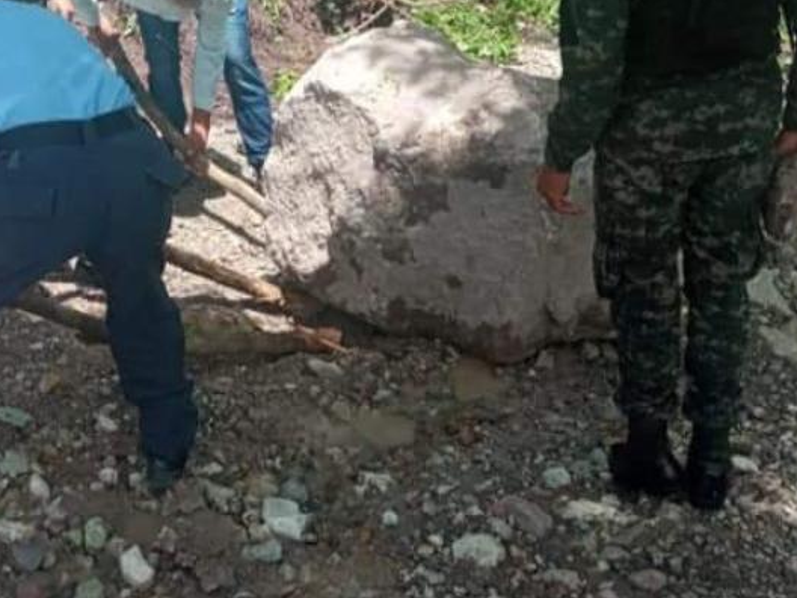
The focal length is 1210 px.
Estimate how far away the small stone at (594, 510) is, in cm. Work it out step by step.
Edge pixels: (563, 516), (625, 513)
Real span ≈ 14.2 cm
Span in the image = √((625 - 563)² + (516 - 513)²) = 62 px
Depth = focal length · real span / span in the image = 1210 · 14.2 / 62 = 277.1 cm
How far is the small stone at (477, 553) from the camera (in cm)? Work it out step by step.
Edge pixels: (453, 542), (504, 557)
Real span ≈ 11.7 cm
Span in the image = √((504 - 453)² + (557 - 542)²) = 53 px
Depth = focal length · real span / span in the image = 1210 · 11.7 / 53 = 267.1 cm
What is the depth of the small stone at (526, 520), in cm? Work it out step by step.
Edge pixels: (502, 498), (547, 535)
Real span ≈ 13.2 cm
Span in the image = √((547 - 502)² + (535 - 498)²) = 58 px
Depth = focal length · real span / span in the image = 1210 · 13.2 / 58 = 275.4 cm
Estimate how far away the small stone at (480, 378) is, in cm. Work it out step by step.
Edge pixels: (450, 385), (505, 385)
Real span ≈ 14.8 cm
Span in the image = 505 - 450 = 55 px
Depth = focal length · real span / span in the image = 1210 · 14.8 / 55 = 325.6 cm
